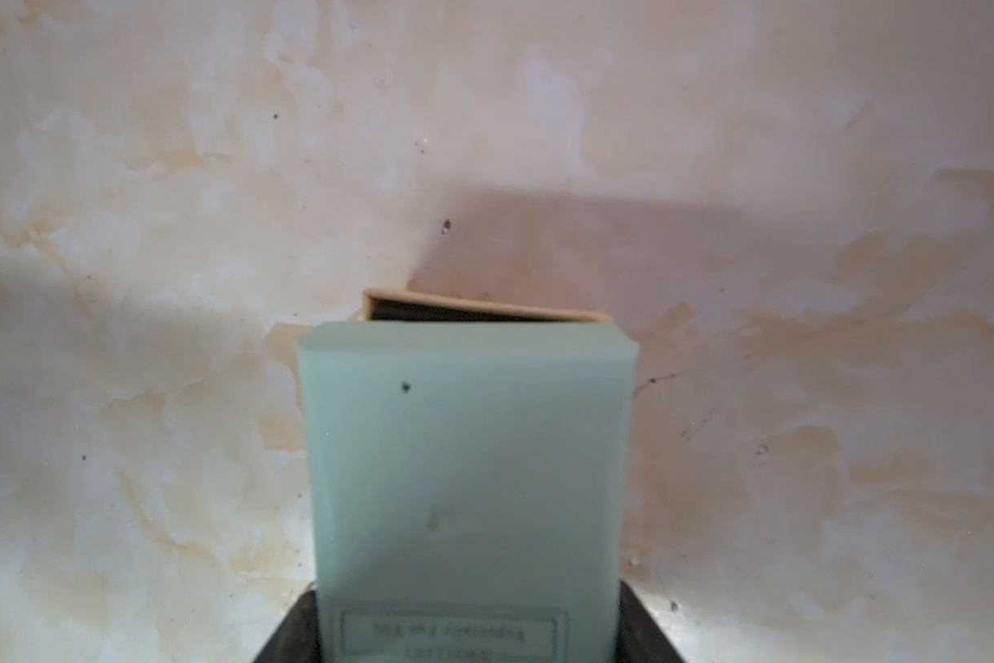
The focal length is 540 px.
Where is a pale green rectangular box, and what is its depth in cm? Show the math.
Position in the image: (464, 422)
Opposite edges: (316, 565), (618, 565)
Apparent span = 618 − 316 = 302 px
True span ≈ 4.5 cm
Depth = focal length × true span / apparent span = 540 × 4.5 / 302 = 8.0 cm
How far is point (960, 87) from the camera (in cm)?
11.1
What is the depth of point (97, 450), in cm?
15.0
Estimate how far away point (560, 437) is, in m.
0.079
